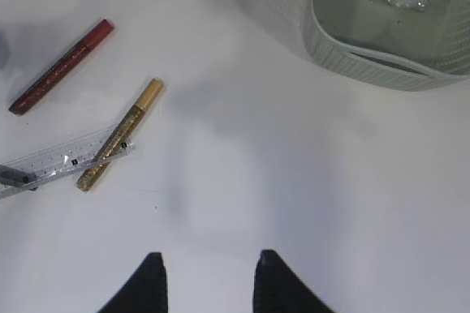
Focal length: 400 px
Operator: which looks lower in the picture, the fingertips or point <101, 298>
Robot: In the picture, point <101, 298> appears lower than the fingertips.
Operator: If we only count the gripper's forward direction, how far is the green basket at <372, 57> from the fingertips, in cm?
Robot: 21.5 cm in the pointing direction.
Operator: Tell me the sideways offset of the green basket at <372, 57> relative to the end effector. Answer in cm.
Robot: For the green basket at <372, 57>: 13.1 cm to the right.
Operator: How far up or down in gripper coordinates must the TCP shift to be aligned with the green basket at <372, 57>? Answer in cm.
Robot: In the tool frame, the vertical correction needed to align with the green basket at <372, 57> is 3.1 cm up.
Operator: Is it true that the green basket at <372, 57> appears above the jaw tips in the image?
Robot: Yes.
